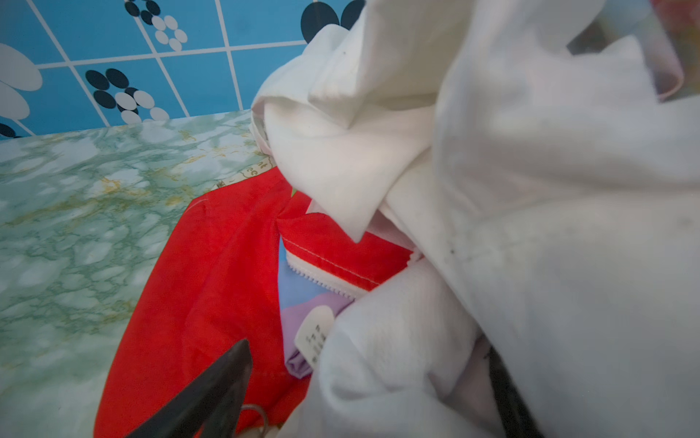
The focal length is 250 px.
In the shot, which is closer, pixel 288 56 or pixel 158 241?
pixel 158 241

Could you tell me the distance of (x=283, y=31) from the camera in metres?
0.343

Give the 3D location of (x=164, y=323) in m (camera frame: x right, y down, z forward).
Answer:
(-0.128, 0.065, 0.152)

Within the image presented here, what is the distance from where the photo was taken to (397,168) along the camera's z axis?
78mm

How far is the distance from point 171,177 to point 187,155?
0.127ft

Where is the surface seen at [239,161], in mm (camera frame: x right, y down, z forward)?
(-154, -57, 290)

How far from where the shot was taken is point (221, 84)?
1.221 ft

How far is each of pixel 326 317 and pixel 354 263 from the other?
0.100 ft

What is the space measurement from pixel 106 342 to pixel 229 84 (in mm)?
341

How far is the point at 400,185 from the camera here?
0.261 ft

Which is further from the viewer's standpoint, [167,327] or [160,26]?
[160,26]

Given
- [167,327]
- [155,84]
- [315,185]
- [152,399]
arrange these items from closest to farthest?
1. [315,185]
2. [152,399]
3. [167,327]
4. [155,84]

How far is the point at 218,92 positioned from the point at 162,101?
86 millimetres

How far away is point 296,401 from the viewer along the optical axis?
0.116 meters

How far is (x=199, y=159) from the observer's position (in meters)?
0.295

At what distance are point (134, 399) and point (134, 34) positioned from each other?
0.409 metres

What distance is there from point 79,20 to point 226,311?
42.5cm

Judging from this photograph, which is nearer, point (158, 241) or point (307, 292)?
point (307, 292)

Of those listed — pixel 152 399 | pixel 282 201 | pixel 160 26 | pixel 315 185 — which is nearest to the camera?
pixel 315 185

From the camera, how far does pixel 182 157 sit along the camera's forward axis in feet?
0.976

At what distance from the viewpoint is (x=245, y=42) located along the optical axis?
34.4 cm

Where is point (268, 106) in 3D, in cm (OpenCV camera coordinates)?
(-5.5, -5.5, 13.4)

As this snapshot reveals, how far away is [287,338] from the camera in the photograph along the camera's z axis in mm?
126
